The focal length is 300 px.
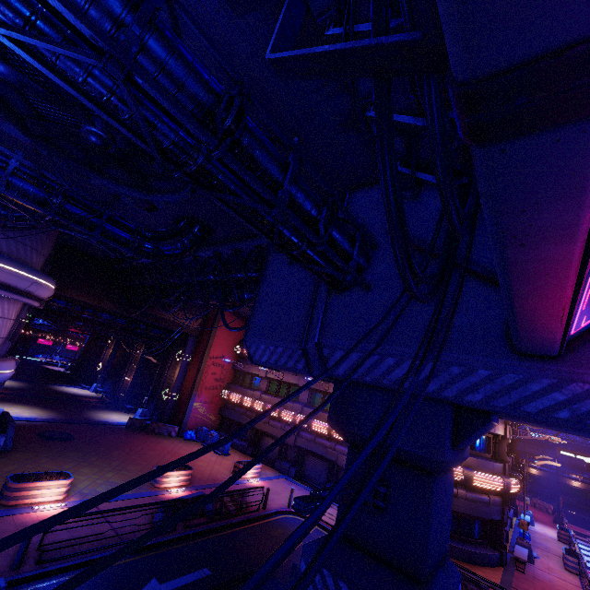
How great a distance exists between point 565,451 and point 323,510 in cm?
4448

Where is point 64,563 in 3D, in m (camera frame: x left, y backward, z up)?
(7.30, -9.37, -8.53)

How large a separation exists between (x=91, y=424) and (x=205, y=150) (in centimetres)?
2845

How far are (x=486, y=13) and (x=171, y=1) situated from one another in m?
3.76

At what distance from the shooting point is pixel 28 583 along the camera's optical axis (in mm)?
8594

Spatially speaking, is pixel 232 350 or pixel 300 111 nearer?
pixel 300 111

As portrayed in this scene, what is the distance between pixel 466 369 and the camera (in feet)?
17.8

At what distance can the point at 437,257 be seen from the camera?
606 cm

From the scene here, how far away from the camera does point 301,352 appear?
375 inches

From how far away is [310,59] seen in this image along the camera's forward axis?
3.17 meters

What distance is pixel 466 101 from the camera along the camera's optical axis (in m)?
1.28

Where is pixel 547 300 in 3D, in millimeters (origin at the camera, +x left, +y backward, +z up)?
(-2461, -2879, -58)

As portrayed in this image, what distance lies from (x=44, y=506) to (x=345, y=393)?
535 inches

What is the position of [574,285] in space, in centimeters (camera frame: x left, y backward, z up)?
(-243, -256, 8)

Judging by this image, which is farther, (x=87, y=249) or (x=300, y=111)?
(x=87, y=249)

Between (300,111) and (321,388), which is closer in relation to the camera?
(300,111)

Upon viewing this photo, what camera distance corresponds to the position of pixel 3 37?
2.90 meters

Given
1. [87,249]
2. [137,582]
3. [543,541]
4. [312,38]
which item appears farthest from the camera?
[543,541]

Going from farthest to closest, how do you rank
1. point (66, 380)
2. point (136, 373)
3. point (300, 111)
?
point (66, 380) > point (136, 373) > point (300, 111)

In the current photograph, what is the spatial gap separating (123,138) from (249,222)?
467 centimetres

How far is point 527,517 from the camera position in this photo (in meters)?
26.2

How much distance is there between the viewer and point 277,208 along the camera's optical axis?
179 inches

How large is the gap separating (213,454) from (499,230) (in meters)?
27.6
